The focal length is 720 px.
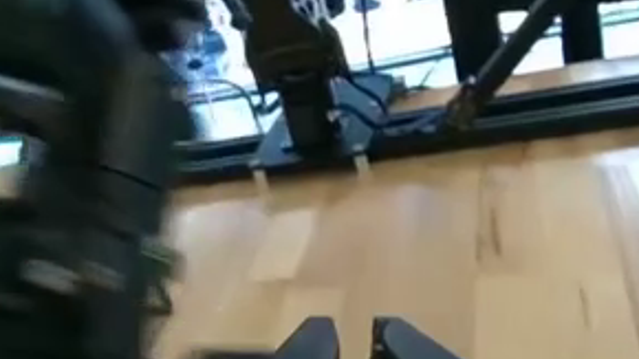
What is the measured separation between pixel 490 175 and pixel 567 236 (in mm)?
126

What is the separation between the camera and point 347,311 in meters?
0.522

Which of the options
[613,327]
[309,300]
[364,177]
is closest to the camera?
[613,327]

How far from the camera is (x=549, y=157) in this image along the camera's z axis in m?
0.659

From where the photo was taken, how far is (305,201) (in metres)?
0.697

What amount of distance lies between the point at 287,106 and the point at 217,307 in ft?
0.793

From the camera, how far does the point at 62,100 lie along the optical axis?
193mm

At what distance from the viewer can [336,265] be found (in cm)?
58.1

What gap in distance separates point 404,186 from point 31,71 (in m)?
0.518

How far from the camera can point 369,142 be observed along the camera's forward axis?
2.378 feet

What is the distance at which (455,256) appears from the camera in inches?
21.73

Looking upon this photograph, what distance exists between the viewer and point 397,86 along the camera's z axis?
86.0cm

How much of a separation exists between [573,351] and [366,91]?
44.0 centimetres

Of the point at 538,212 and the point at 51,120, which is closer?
the point at 51,120

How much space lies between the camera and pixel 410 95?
849mm

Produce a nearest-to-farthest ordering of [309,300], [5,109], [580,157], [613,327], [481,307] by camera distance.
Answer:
1. [5,109]
2. [613,327]
3. [481,307]
4. [309,300]
5. [580,157]

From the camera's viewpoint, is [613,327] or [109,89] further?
[613,327]

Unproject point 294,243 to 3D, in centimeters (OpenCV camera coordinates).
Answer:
(-2.3, 5.7, 63.2)

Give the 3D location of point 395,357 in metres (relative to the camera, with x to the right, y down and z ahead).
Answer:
(0.009, 0.022, 0.088)

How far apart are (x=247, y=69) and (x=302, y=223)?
155mm

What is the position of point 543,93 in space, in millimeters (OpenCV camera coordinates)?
(223, -85, 735)

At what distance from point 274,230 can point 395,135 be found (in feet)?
0.528

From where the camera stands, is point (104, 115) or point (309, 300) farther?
point (309, 300)
